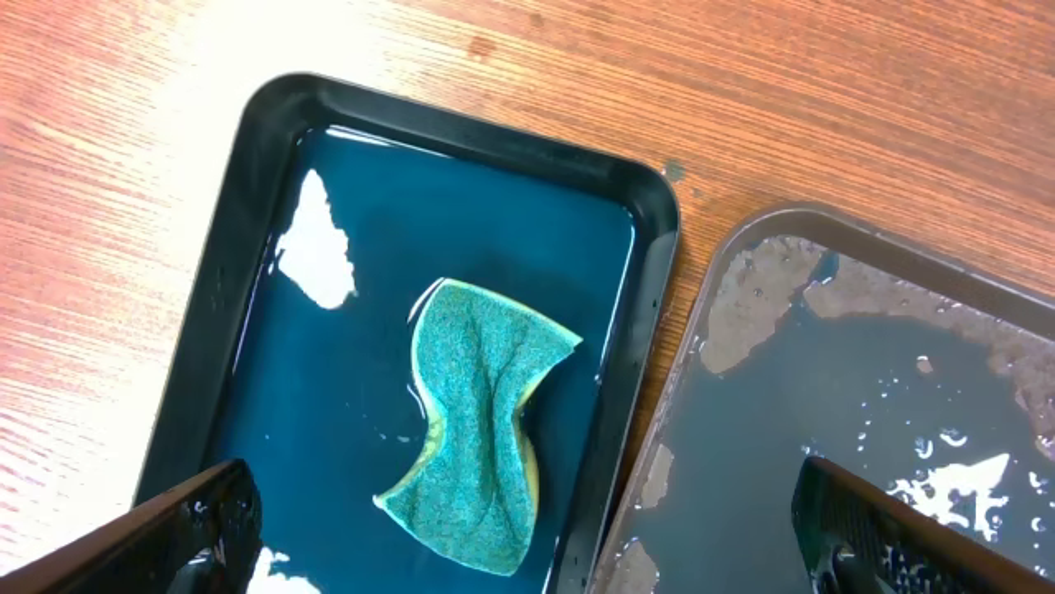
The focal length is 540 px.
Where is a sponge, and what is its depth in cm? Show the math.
Pixel: (478, 419)
Edge pixels: (439, 554), (502, 296)
Size in pixels = √((502 - 439)² + (554 - 296)²) = 266 px
Actual size ≈ 11.3 cm
Depth = focal length · actual size / size in pixels = 540 · 11.3 / 266 = 22.9 cm
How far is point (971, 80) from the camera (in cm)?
27.5
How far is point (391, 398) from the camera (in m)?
0.254
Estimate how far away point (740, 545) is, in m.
0.260
